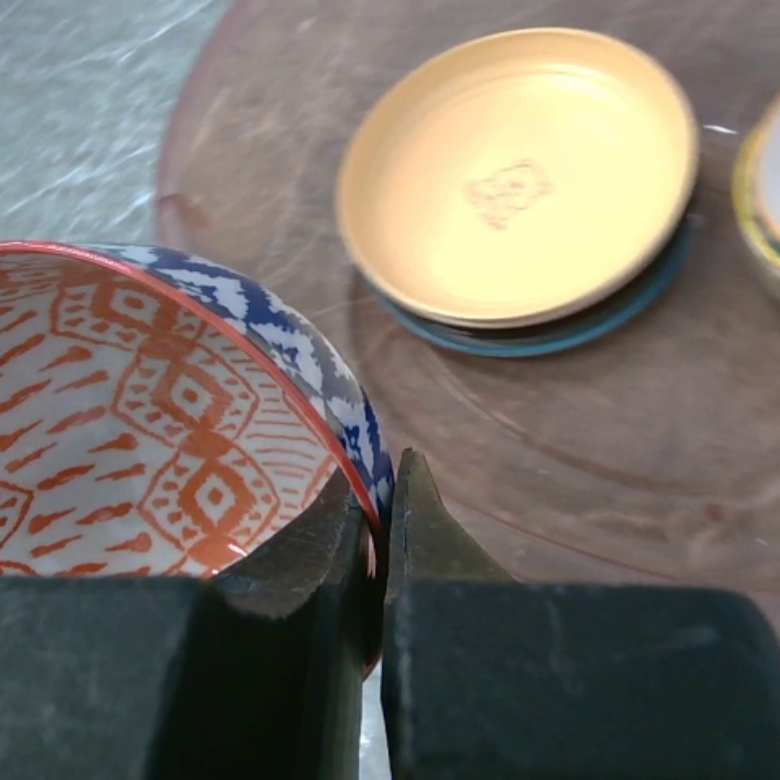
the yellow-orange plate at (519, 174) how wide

Maybe 19.8 centimeters.

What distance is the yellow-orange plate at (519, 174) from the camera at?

Roughly 38.0 centimeters.

